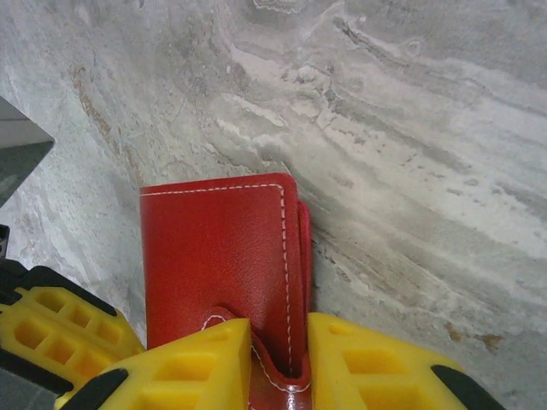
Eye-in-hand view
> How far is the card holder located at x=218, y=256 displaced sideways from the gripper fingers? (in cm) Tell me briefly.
Approximately 1.9 cm to the left.
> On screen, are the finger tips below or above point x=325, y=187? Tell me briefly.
The finger tips appear below point x=325, y=187 in the image.
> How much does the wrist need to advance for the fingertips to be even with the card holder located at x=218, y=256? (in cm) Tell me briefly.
Roughly 2.2 cm.
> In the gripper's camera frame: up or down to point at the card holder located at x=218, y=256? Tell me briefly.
Up.
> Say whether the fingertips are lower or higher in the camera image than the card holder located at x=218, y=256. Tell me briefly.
The fingertips are lower in the camera image.
